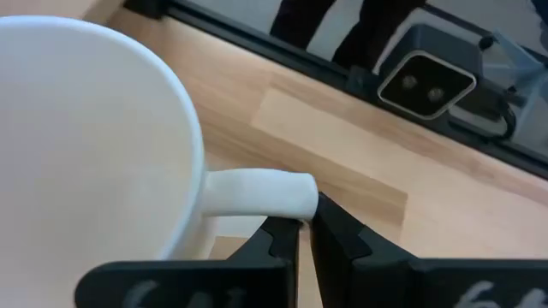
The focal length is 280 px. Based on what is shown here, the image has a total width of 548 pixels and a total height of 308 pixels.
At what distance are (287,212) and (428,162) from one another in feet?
0.487

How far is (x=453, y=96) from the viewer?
164mm

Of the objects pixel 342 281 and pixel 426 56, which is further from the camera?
pixel 426 56

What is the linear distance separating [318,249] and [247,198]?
0.027m

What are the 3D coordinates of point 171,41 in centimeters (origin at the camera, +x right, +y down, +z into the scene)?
(-7.1, -7.8, 18.7)

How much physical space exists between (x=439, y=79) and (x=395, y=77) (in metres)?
0.024

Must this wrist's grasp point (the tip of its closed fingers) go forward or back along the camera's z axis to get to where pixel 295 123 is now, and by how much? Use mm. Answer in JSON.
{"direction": "forward", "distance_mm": 73}

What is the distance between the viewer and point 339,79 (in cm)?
20.3

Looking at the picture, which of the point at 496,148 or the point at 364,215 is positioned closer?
the point at 364,215

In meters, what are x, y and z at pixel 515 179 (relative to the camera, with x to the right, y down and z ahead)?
(0.175, 0.017, 0.200)

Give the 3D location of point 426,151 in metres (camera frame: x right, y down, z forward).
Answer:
(0.106, -0.004, 0.195)

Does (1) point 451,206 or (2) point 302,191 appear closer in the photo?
(2) point 302,191

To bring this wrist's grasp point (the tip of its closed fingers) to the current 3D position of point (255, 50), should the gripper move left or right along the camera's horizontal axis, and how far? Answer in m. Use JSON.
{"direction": "left", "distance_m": 0.025}

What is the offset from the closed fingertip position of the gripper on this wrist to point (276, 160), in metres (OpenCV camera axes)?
(-0.010, -0.017, 0.061)

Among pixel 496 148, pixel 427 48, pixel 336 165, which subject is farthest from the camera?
pixel 496 148

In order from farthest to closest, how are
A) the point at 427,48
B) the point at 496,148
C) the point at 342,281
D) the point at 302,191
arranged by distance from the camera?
the point at 496,148, the point at 427,48, the point at 302,191, the point at 342,281

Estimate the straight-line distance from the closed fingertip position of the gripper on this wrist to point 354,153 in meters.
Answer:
0.087

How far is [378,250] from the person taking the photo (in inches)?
2.45

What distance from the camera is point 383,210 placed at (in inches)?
6.76

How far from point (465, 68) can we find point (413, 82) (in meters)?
0.027

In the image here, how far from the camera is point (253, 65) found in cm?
19.2

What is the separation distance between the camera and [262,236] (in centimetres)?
7.0

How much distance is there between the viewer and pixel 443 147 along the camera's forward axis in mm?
199

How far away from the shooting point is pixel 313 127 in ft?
0.604

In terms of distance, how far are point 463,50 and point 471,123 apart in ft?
0.231

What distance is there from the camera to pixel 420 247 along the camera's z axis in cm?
16.7

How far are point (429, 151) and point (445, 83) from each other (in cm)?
5.3
